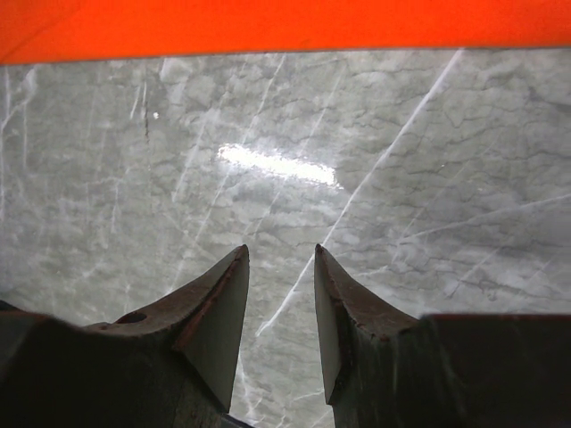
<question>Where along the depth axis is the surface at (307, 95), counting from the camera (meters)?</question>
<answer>That's 0.189 m.</answer>
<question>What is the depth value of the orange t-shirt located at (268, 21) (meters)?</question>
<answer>About 0.182 m.</answer>
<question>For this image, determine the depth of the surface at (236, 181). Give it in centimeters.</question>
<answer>It's about 22.6 cm away.</answer>
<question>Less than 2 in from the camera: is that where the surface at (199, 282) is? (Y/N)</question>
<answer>N</answer>
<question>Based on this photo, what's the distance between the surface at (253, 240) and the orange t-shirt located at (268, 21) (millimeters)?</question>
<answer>Looks like 131 mm.</answer>
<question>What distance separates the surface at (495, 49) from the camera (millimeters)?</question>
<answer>The surface at (495, 49) sits about 151 mm away.</answer>
